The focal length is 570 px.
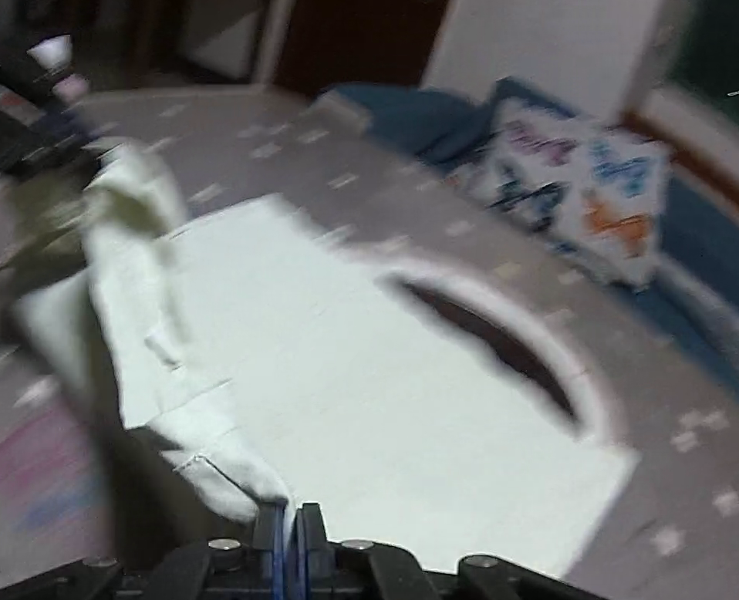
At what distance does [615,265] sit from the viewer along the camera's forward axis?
1589 mm

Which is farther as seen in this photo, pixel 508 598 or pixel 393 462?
pixel 393 462

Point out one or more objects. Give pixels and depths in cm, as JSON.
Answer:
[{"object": "shirt", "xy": [364, 371], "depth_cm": 38.7}]

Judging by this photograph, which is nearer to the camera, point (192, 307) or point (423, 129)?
point (192, 307)

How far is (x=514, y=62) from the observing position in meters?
2.073

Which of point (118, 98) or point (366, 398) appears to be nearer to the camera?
point (366, 398)

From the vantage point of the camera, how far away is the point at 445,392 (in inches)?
15.66

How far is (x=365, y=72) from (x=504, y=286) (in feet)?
7.268

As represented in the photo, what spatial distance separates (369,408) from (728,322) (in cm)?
173.9

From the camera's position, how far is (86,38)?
354.6cm

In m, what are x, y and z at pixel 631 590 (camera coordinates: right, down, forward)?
(0.174, 0.174, 0.304)

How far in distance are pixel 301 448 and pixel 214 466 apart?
0.505 feet

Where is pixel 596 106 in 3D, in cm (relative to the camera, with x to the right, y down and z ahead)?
(85.4, -73.0, 194.3)

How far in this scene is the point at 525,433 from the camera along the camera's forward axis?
1.283 ft

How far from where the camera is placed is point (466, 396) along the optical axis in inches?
15.87

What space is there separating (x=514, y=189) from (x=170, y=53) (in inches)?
99.29

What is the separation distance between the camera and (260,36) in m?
2.775

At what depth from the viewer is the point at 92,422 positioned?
0.276 metres
